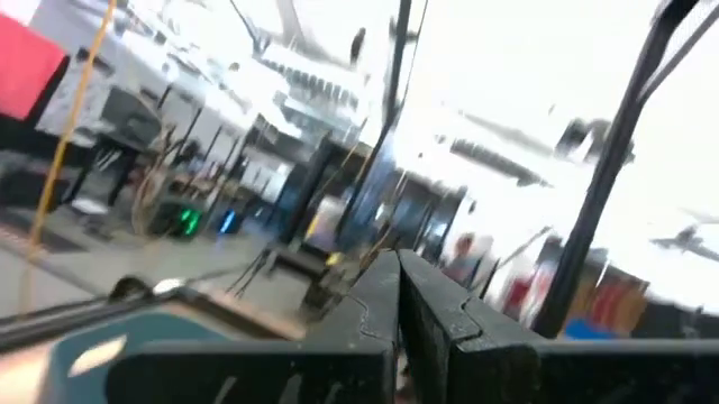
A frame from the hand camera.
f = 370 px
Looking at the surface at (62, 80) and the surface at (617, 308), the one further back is the surface at (62, 80).
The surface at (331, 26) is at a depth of 4.22 m.
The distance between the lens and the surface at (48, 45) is 4.13 m.
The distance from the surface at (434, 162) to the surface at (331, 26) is 1.99 m.
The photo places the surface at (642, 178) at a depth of 3.79 m.
